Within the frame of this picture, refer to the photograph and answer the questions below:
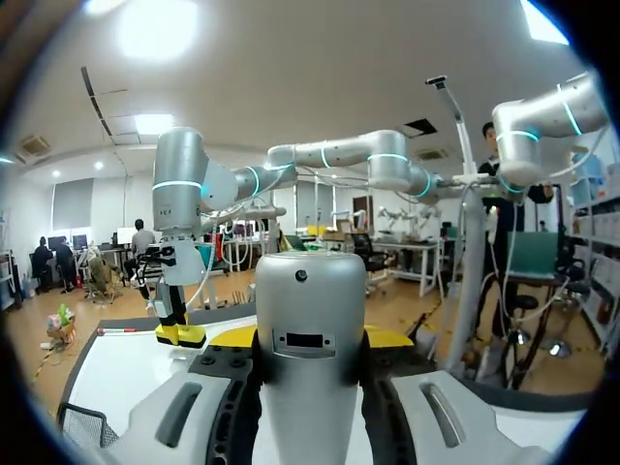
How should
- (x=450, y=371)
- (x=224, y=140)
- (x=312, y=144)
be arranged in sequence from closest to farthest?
(x=312, y=144)
(x=450, y=371)
(x=224, y=140)

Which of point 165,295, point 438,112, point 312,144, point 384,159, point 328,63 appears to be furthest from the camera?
point 438,112

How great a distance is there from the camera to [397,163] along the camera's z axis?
1.739 ft

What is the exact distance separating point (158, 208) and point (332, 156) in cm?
52.4

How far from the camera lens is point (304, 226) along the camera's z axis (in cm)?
512.8

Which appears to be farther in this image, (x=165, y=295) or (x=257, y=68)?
(x=257, y=68)

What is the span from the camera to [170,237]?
0.953 ft

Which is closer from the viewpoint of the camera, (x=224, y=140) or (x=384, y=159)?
(x=384, y=159)

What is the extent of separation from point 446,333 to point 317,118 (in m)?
3.150

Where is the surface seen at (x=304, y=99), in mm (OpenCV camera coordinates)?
(-132, -1791, 2170)

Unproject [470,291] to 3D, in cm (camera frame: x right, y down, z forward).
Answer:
(69.6, 23.1, 70.6)

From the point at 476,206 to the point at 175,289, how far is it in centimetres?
104.1

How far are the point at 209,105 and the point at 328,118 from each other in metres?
1.728

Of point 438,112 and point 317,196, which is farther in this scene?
point 317,196

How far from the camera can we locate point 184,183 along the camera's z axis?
0.928 feet

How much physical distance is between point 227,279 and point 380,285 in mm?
2903

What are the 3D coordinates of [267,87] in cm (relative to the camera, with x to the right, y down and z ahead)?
(-54.8, -177.0, 186.0)

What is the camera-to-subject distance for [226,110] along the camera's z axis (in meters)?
2.223

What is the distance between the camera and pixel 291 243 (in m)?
2.548

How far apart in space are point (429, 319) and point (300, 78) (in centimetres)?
299.7

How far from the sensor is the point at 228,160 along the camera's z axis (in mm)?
3906

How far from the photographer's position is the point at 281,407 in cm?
7.2

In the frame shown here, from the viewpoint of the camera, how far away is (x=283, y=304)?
0.075m
